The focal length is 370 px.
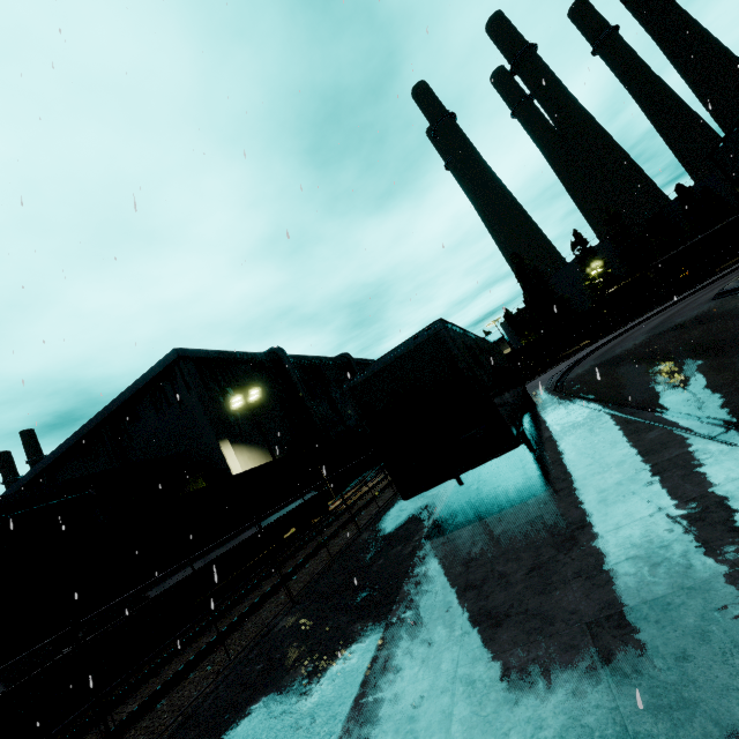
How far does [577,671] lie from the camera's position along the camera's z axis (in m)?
2.77

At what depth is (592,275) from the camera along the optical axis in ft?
188

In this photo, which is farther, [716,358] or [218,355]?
[218,355]

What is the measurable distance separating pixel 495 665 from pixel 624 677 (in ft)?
3.59

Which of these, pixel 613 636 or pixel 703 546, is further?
pixel 703 546

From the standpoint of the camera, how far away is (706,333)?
1456 cm

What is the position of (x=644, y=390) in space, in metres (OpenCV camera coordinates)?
(8.20, 0.64, 11.00)

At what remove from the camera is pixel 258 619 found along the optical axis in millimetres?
8719

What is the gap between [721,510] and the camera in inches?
143

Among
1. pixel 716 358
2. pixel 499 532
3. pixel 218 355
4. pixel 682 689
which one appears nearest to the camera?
pixel 682 689

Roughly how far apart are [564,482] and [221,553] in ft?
41.0

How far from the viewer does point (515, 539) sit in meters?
5.45

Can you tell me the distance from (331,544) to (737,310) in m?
19.3

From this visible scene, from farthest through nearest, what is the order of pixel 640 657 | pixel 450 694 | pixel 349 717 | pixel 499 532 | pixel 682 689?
pixel 499 532, pixel 349 717, pixel 450 694, pixel 640 657, pixel 682 689

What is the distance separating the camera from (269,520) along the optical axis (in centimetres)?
1667

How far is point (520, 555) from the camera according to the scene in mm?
4914

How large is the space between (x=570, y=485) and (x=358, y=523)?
9345 millimetres

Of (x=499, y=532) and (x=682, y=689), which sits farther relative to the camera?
(x=499, y=532)

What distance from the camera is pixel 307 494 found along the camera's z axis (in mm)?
19891

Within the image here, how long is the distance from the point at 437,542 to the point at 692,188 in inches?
2972

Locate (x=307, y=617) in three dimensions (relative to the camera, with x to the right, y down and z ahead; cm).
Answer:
(-128, 513, 765)

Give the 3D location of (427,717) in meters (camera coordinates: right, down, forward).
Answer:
(0.49, 2.94, 3.12)

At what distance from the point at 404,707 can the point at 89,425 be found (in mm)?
36700
